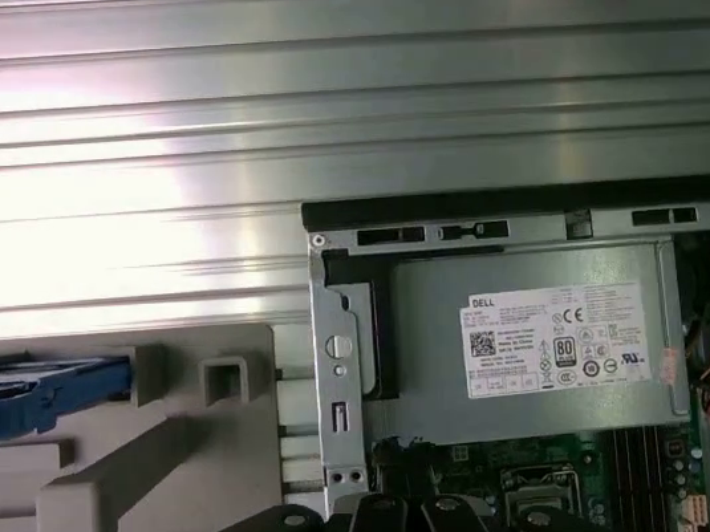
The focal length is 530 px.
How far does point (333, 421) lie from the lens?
0.655 feet

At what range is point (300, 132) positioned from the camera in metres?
0.382

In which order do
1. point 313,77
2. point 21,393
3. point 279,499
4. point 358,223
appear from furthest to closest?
1. point 313,77
2. point 279,499
3. point 21,393
4. point 358,223

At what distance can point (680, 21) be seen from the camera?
0.386 m

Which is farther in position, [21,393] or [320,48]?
[320,48]

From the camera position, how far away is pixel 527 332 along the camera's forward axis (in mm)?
215

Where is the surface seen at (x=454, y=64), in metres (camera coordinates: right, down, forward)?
(0.073, -0.149, 0.384)

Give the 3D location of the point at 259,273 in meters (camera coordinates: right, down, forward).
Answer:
(-0.068, 0.006, 0.376)

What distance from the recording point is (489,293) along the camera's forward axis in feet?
0.709

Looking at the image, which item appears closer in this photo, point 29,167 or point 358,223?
point 358,223

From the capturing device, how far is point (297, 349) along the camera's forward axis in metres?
0.372

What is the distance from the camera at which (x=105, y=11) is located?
389mm

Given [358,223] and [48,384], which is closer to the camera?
[358,223]

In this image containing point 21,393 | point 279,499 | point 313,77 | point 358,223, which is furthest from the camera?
point 313,77

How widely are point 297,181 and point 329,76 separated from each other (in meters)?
0.081

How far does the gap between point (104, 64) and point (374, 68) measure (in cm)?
19.8

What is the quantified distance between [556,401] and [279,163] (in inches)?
9.94

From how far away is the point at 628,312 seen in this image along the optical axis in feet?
0.707

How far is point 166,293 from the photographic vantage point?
1.235ft

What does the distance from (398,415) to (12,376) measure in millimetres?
198

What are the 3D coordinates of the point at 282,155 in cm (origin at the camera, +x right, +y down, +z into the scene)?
(-5.3, -7.9, 38.1)

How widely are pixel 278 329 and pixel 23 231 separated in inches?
7.75

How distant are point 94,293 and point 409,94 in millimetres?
268
